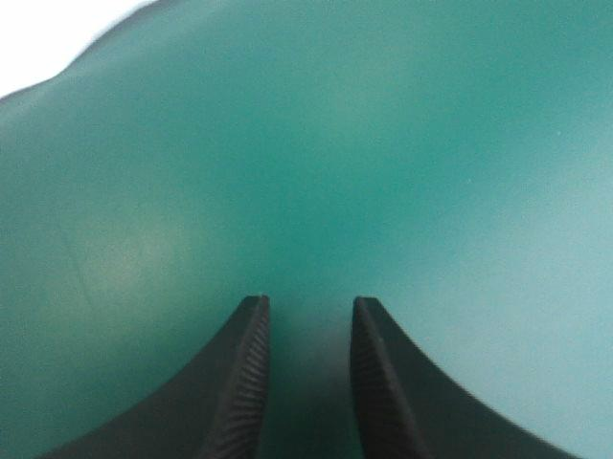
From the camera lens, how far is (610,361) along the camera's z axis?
118 mm

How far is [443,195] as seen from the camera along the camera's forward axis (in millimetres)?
139

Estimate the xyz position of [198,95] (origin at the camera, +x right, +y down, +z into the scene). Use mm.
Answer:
(-36, -38, 162)

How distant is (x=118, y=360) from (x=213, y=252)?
0.125 feet

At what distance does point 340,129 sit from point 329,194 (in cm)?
2.3

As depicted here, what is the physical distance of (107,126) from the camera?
160mm

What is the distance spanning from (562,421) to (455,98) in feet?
0.311

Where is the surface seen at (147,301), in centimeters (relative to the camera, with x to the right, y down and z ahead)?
(-4.5, 2.7, 13.5)

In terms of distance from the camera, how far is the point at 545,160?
14.0cm

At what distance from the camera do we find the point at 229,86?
0.534 ft

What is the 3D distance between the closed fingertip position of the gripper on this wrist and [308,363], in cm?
1.1

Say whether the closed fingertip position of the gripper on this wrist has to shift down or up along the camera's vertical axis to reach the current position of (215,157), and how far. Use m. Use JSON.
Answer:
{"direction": "up", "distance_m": 0.048}

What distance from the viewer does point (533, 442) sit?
0.208ft

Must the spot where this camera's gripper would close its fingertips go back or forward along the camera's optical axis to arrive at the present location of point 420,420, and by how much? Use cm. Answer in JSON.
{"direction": "back", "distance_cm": 5.3}

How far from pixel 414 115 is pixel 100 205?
0.103 metres

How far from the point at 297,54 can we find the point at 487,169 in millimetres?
75

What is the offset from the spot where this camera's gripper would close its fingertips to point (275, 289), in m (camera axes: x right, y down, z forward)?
(-0.010, -0.009, 0.012)

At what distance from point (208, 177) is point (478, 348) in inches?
3.62

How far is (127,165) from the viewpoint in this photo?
6.04 inches

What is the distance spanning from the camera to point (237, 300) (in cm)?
13.4

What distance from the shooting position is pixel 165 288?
13.6cm

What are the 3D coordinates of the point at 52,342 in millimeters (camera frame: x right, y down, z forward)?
(-70, 38, 133)
